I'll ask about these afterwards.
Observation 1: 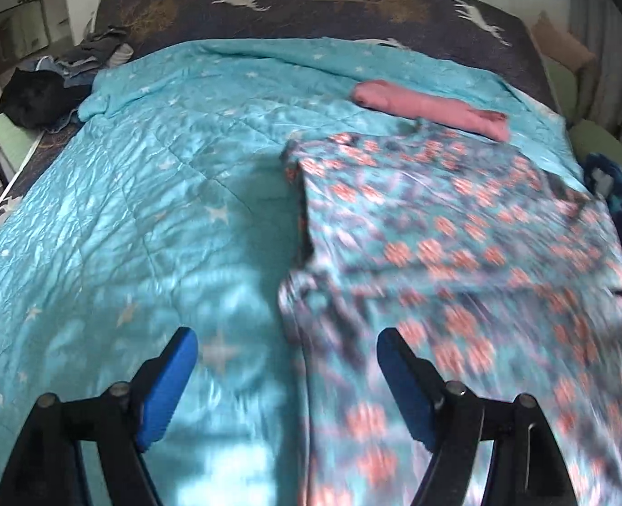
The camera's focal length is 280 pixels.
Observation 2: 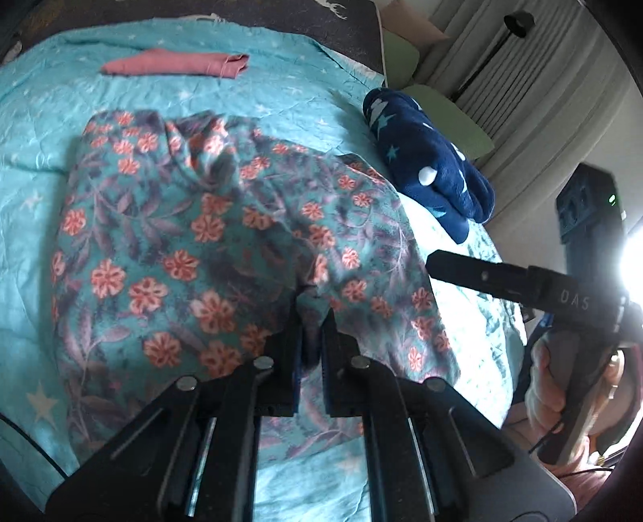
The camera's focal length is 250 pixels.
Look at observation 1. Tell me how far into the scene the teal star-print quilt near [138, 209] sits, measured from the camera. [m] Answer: Measured from the camera, the teal star-print quilt near [138, 209] is 0.286 m away.
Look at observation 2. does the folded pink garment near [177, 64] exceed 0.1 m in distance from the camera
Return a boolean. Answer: true
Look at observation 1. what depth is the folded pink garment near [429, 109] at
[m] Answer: In camera coordinates, the folded pink garment near [429, 109] has a depth of 0.344 m.
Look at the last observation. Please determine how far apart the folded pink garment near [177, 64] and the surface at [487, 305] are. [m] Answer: In the real scene, the folded pink garment near [177, 64] and the surface at [487, 305] are separated by 0.606 m, point to point.
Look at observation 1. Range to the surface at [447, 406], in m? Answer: The depth of the surface at [447, 406] is 0.067 m.
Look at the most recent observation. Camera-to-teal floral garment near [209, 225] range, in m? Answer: The teal floral garment near [209, 225] sits 0.141 m from the camera.
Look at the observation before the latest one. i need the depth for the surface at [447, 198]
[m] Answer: The camera sees the surface at [447, 198] at a depth of 0.214 m.
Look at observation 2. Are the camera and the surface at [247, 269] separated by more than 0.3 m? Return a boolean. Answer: false
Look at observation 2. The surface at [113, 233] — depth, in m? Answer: Relative to the camera, the surface at [113, 233] sits at a depth of 0.106 m.
